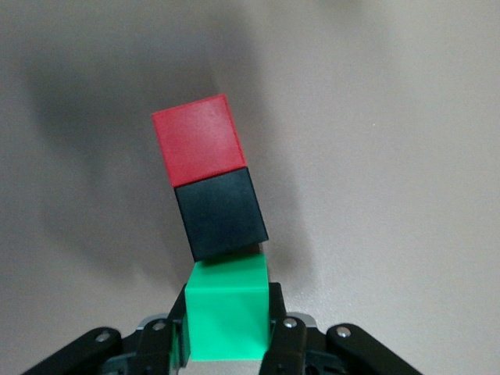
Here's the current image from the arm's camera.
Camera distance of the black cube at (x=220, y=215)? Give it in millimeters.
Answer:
127 mm.
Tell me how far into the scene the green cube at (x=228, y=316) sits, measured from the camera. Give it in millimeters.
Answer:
116 mm.
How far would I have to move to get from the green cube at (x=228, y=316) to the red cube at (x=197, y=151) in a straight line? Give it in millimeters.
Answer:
68 mm.
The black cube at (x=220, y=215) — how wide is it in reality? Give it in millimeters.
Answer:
32 mm.
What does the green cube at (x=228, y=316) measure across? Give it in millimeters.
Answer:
31 mm.
